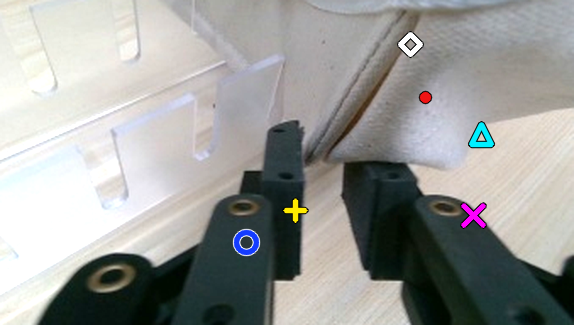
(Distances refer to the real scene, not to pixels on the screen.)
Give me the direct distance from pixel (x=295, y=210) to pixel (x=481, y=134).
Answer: They're about 19.3cm apart.
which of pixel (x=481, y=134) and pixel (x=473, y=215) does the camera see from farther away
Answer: Pixel (x=481, y=134), by depth.
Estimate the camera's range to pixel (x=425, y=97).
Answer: Maybe 8.1cm.
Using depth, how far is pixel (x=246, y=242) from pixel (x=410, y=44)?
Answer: Approximately 5.1cm.
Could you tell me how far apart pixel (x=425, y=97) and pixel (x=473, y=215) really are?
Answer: It comes to 2.8cm.
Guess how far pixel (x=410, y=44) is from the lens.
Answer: Around 7.5cm.
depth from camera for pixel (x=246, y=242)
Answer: Close to 6.6cm.
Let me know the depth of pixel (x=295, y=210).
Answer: It's roughly 8.3cm from the lens.
